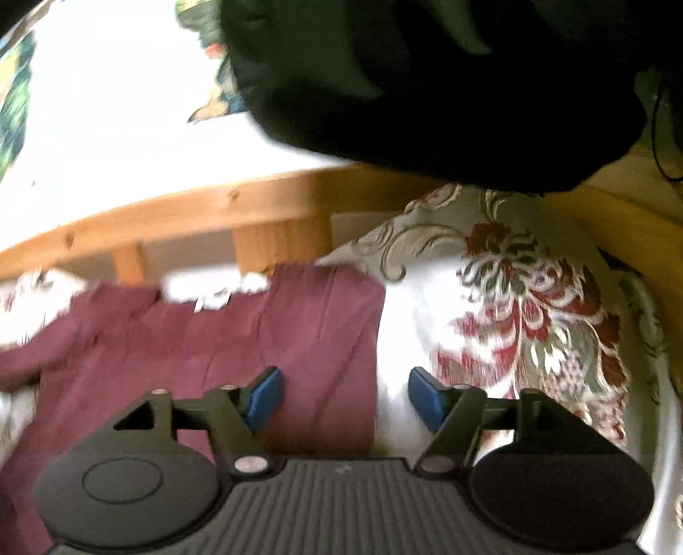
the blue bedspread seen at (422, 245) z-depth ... not in frame
pixel of the garment ... (256, 337)
the point at (337, 411) camera range ... 16 centimetres
closer to viewer the point at (545, 522) vs the point at (194, 284) ... the point at (545, 522)
